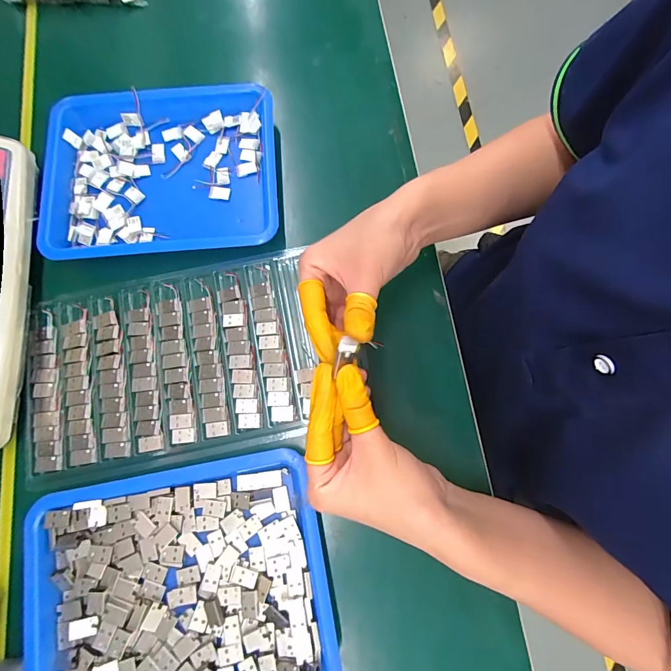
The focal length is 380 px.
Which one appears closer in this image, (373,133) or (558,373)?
(558,373)

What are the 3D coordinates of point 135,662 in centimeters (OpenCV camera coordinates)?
(-14.6, 23.8, 28.2)

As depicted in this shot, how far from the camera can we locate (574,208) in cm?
21.8

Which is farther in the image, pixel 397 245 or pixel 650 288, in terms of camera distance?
pixel 397 245

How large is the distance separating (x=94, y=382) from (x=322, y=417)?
0.220 m

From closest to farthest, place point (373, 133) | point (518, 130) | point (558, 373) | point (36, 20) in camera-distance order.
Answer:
point (558, 373), point (518, 130), point (373, 133), point (36, 20)

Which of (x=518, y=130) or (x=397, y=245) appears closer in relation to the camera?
(x=397, y=245)

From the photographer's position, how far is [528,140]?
31.6 cm

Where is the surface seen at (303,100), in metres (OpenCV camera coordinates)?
(-0.035, -0.252, 0.393)

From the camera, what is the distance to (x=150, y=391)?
1.061 feet

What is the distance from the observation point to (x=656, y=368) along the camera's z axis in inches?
6.78

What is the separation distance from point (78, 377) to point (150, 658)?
0.729ft

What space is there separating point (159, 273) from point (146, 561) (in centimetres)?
23.9

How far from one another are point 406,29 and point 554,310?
5.098ft

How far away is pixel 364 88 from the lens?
39.3 cm

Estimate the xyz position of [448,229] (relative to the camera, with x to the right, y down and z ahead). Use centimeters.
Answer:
(8.7, -8.2, 28.8)

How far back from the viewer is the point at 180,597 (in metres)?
0.291

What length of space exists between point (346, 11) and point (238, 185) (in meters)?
0.250

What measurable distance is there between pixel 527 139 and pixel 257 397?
0.320 m

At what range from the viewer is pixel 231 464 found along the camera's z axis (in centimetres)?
29.6

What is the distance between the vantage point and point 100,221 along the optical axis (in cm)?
35.4

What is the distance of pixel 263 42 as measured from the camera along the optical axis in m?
0.400

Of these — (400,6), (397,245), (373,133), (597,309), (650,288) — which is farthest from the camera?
(400,6)
